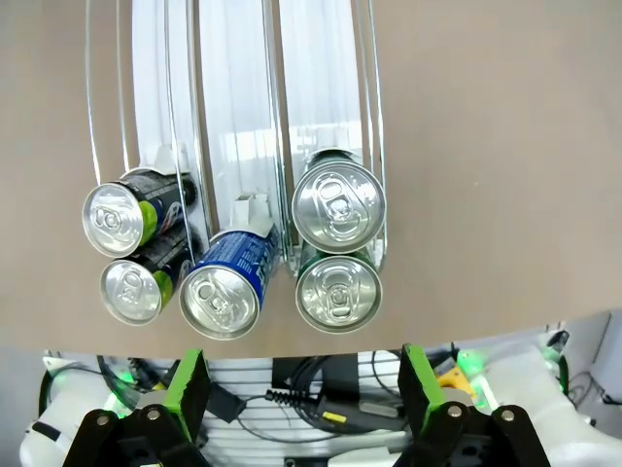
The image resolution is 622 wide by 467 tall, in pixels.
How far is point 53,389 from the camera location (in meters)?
0.570

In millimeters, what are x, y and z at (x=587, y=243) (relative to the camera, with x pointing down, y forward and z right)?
(1, 340, 338)

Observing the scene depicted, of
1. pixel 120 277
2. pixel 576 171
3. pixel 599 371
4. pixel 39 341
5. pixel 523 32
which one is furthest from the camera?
pixel 599 371

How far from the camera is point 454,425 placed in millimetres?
82

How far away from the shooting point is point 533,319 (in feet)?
1.215

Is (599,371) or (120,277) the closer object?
(120,277)

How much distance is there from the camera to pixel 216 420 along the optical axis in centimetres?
60.4

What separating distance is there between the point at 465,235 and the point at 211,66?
0.978 feet

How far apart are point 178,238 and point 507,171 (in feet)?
1.060

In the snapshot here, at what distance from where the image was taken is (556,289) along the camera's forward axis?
0.358 metres

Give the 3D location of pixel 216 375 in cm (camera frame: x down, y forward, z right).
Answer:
(23.1, 57.3, -16.7)

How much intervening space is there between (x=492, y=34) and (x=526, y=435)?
0.351 meters

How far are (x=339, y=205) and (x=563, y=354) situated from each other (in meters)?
0.628

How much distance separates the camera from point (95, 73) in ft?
0.960

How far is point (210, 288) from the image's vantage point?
20.8cm

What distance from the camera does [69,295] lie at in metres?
0.372

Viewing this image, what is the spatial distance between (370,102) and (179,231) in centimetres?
20.8

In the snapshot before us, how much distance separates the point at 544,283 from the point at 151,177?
1.394ft

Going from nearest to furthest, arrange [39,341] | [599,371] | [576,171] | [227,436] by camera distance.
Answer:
1. [576,171]
2. [39,341]
3. [227,436]
4. [599,371]

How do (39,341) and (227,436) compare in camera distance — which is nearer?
(39,341)

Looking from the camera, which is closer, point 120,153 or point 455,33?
point 455,33

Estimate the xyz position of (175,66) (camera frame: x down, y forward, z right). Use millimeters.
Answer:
(-165, 288, -128)

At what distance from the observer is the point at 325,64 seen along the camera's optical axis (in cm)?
28.9
